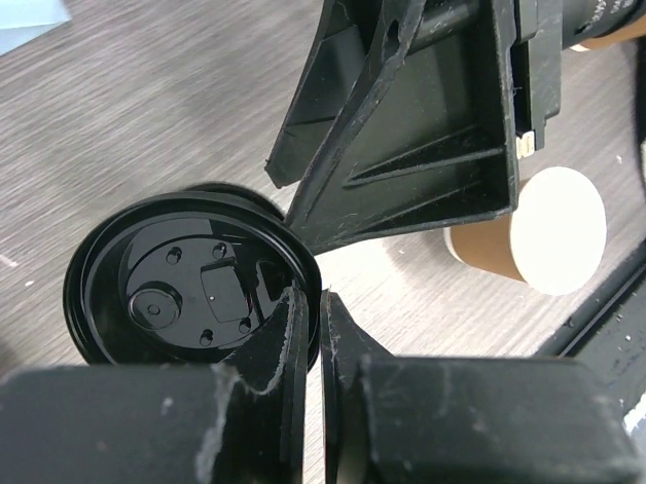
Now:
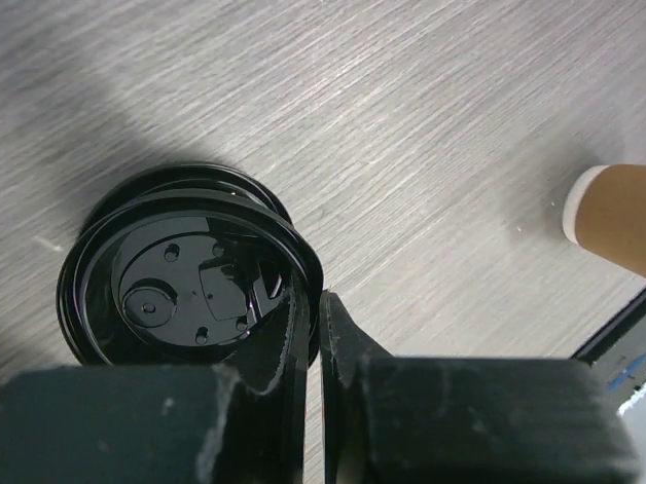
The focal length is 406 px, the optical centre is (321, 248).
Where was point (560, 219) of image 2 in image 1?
[443, 243]
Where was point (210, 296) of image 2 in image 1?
moved
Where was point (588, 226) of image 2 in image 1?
[459, 242]
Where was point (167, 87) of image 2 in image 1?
[88, 160]
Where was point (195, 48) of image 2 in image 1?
[107, 136]
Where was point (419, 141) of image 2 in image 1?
hidden
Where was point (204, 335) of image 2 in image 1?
moved
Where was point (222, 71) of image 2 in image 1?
[125, 148]
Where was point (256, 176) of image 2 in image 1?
hidden
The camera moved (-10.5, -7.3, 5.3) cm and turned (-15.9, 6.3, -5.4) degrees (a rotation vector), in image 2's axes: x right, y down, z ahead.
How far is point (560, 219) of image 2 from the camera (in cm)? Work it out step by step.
In image 1: (443, 243)
Lens distortion: small
Without the rotation = (443, 243) rotated by (15.9, -6.3, 5.4) degrees = (405, 139)
Shift in x = 405 − 560 = -155 px
Pixels from centre = 405 − 321 = 84 px
Depth = (focal length × move right − pixels from centre × move ahead) / shift = (406 × (-10.5) − 84 × 5.3) / (-155) = (-4263 − 445.2) / (-155) = -4708.2 / (-155) = 30.4 cm
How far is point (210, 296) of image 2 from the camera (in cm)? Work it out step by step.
In image 1: it moved, so can't triangulate
Depth by eye ≈ 14.8 cm
